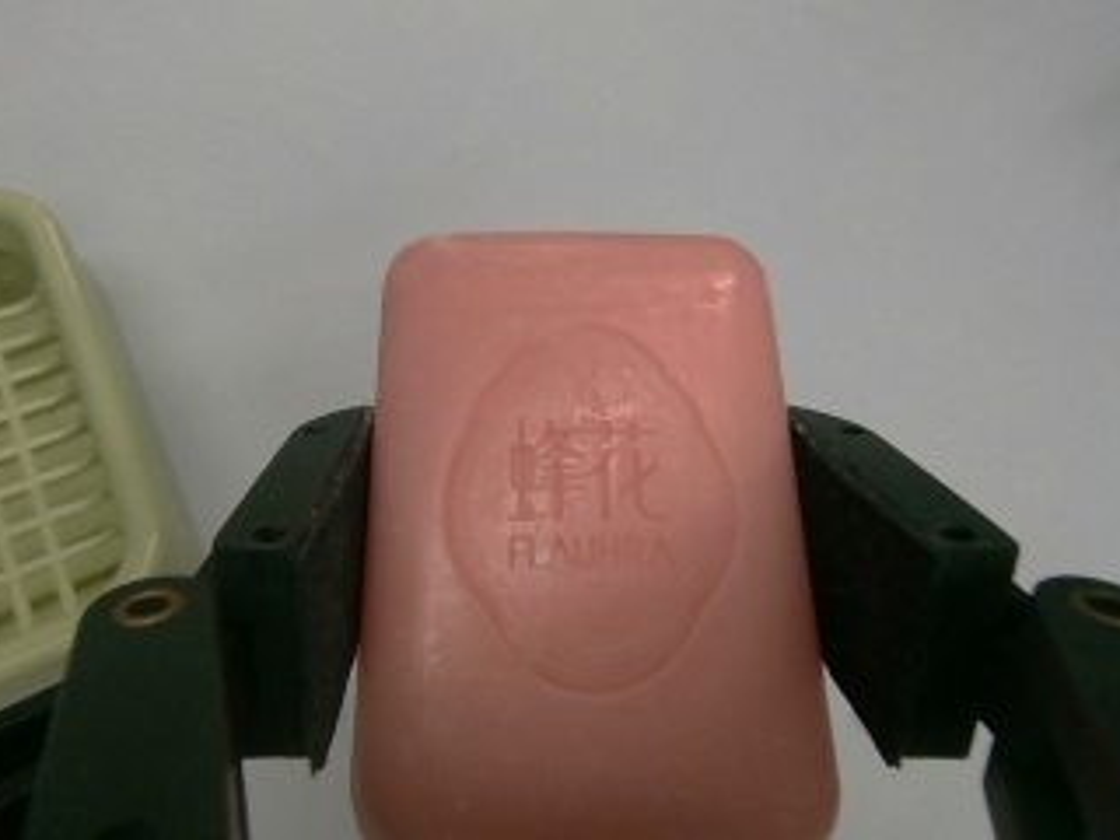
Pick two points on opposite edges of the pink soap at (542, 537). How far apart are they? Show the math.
Actual size: about 4.5 cm
Opposite edges: (369, 537), (799, 537)
Apparent size = 799 - 369 = 430 px
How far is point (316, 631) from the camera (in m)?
0.07
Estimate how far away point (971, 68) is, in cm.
30.2
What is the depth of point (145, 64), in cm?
25.6
